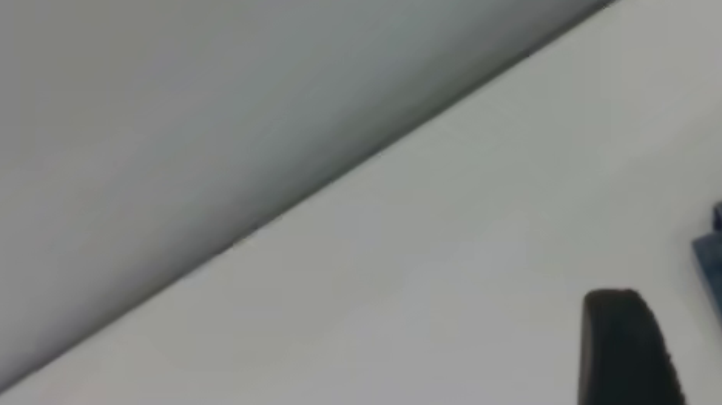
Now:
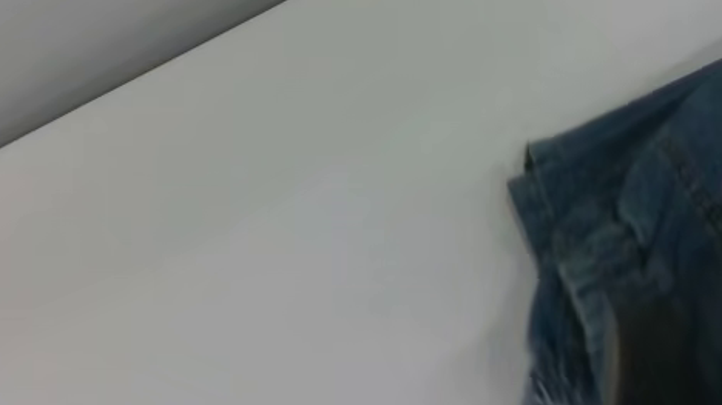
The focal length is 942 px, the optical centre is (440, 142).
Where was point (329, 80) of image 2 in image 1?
[488, 188]
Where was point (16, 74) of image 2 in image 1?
[181, 213]
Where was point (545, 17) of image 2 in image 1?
[716, 97]
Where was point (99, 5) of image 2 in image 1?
[253, 137]
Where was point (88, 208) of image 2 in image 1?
[259, 343]
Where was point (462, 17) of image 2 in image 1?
[623, 107]
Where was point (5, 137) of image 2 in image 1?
[176, 273]
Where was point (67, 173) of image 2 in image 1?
[236, 307]
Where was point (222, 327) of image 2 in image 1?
out of view
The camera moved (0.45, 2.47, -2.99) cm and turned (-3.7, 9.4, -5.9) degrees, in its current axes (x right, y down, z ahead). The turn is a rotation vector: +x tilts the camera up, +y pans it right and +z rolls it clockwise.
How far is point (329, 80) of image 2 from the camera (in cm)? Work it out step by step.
In image 1: (488, 188)
Lens distortion: small
Corrected for the turn = (488, 188) rotated by (3.7, -9.4, 5.9) degrees = (331, 124)
Shift in y = 124 − 80 = 44 px
Pixels from centre = 124 − 142 = -18 px
Depth = (focal length × move down − pixels from centre × move ahead) ÷ shift = (942 × 2.47 − (-18) × (-2.99)) ÷ 44 = (2326.74 − 53.82) ÷ 44 = 2272.92 ÷ 44 = 51.7 cm
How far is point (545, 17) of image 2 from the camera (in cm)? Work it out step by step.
In image 1: (716, 97)
Lens distortion: small
Corrected for the turn = (716, 97) rotated by (3.7, -9.4, 5.9) degrees = (562, 58)
Shift in y = 58 − 17 = 41 px
Pixels from centre = 58 − 142 = -84 px
Depth = (focal length × move down − pixels from centre × move ahead) ÷ shift = (942 × 2.47 − (-84) × (-2.99)) ÷ 41 = (2326.74 − 251.16) ÷ 41 = 2075.58 ÷ 41 = 50.6 cm
